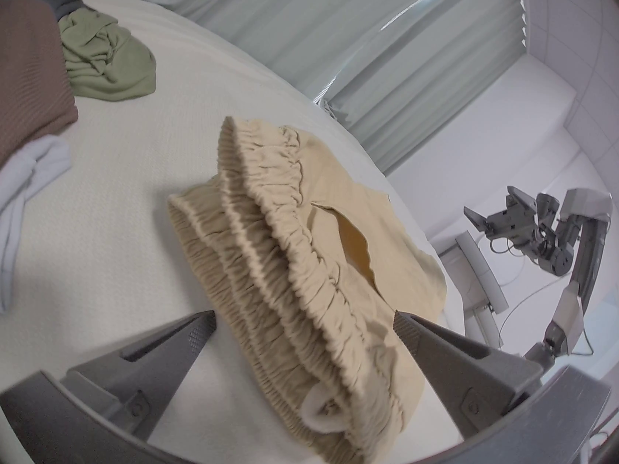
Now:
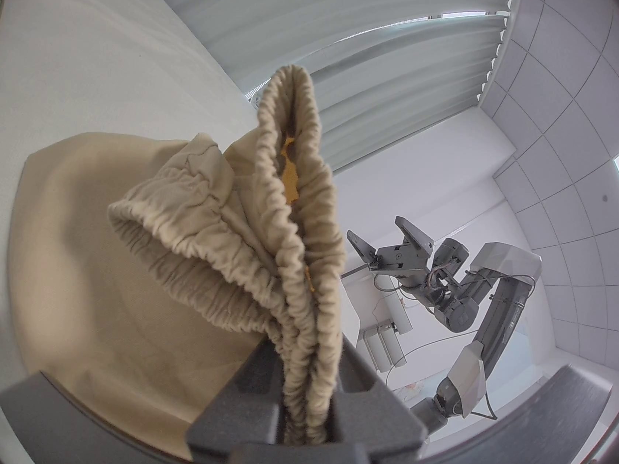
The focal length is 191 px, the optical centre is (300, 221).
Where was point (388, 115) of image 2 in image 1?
[446, 85]
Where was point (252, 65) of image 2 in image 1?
[312, 73]
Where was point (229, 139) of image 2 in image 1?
[336, 143]
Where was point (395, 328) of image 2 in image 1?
[491, 309]
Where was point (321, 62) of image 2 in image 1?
[373, 54]
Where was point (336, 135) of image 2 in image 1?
[403, 118]
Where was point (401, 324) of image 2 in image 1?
[497, 302]
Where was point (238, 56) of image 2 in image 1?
[298, 69]
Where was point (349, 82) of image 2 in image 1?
[402, 64]
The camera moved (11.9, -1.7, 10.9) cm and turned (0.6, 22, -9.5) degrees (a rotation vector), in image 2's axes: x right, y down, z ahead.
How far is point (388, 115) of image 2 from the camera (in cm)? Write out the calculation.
In image 1: (446, 85)
Lens distortion: too large to triangulate
Depth ≈ 157.7 cm
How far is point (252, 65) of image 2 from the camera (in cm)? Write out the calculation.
In image 1: (312, 73)
Lens distortion: too large to triangulate
Depth ≈ 88.9 cm
